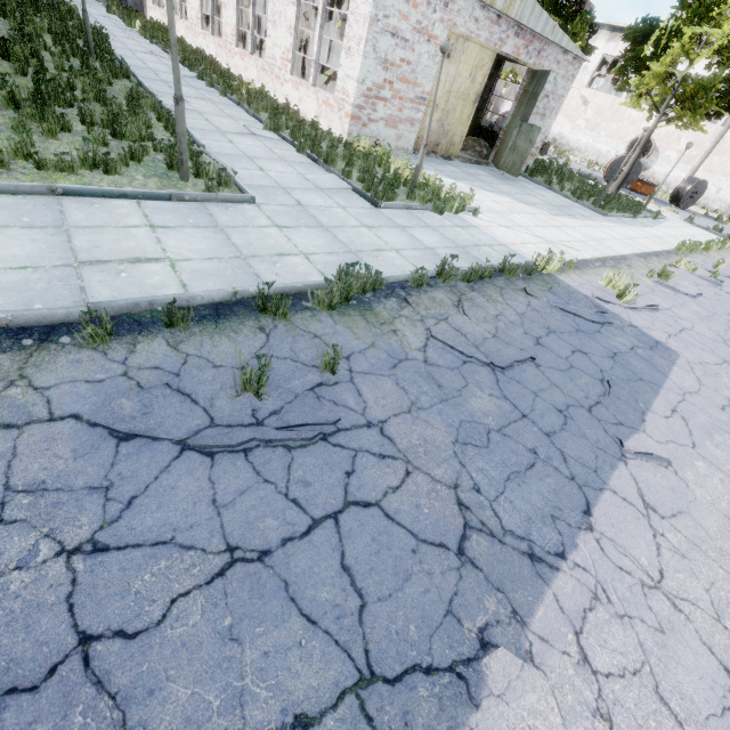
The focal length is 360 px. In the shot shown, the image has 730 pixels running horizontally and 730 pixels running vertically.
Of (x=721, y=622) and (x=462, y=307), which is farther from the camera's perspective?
(x=462, y=307)

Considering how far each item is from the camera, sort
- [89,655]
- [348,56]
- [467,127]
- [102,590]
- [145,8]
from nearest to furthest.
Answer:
1. [89,655]
2. [102,590]
3. [348,56]
4. [467,127]
5. [145,8]

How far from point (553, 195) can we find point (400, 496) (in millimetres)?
18334

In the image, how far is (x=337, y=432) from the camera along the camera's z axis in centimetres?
345

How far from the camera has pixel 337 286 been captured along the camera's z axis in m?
4.68

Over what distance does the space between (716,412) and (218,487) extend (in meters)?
7.14

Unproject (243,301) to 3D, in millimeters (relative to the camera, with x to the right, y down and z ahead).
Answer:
(-1535, -800, 4613)

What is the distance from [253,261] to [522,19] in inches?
651

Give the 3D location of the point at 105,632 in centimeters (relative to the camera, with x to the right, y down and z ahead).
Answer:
(-143, 148, 202)

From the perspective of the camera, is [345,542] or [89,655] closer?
[89,655]

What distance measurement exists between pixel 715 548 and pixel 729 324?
330 inches

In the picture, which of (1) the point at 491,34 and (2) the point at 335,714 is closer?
(2) the point at 335,714

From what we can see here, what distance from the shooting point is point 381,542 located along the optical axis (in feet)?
9.14

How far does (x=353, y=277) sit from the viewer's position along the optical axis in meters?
5.29

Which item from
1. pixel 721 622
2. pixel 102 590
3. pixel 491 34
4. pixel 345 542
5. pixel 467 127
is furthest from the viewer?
pixel 467 127

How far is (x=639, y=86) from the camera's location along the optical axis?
18.1 m

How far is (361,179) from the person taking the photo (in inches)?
394

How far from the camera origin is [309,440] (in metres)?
3.23

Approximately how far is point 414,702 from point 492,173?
1909 centimetres

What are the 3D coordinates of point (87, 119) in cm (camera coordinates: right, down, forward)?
(-592, -524, 778)

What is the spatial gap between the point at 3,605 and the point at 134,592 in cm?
62

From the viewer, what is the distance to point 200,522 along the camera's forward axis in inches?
101

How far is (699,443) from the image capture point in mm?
4887
